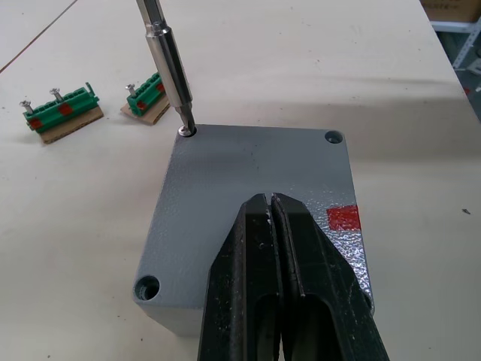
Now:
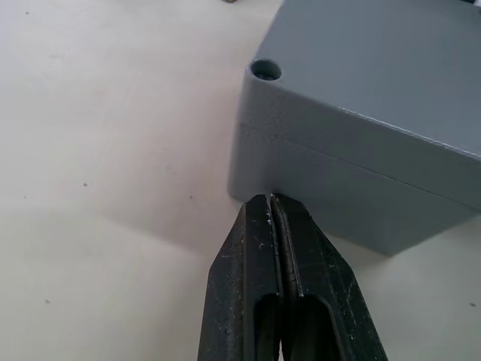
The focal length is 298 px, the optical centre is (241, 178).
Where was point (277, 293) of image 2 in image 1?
on the gripper
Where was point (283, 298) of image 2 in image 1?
on the gripper
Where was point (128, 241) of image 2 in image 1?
out of view
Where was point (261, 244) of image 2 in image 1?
on the gripper
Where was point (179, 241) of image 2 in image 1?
out of view
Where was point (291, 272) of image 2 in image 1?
on the gripper
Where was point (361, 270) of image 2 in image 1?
out of view
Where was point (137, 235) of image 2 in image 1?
out of view
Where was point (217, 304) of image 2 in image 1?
on the gripper
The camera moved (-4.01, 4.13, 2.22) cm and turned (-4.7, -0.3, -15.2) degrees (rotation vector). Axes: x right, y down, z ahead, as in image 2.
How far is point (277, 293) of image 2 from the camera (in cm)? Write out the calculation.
Match in image 1: it moves with the camera, so can't triangulate
Depth by eye ≈ 5.7 cm
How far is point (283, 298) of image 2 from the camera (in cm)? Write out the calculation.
Match in image 1: it moves with the camera, so can't triangulate
Depth by eye ≈ 5.9 cm
